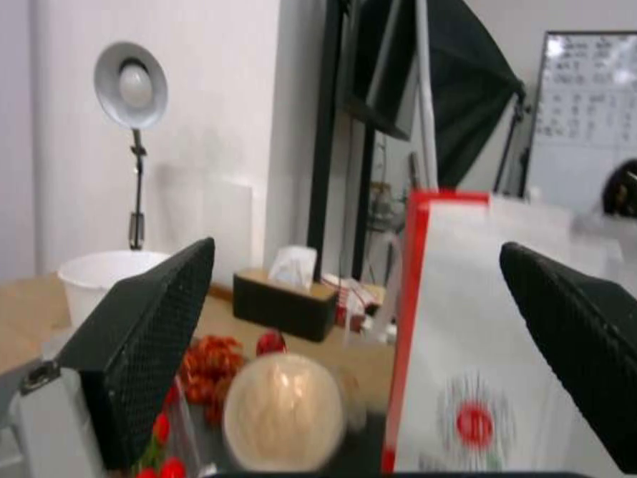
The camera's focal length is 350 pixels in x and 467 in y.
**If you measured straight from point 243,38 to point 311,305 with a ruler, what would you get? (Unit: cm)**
51.2

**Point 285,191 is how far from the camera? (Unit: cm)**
94.0

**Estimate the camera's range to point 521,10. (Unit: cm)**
218.0

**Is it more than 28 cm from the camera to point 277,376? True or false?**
True

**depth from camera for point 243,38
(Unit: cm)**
83.9

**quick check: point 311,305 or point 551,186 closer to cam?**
point 311,305

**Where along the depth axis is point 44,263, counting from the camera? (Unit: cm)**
120.2

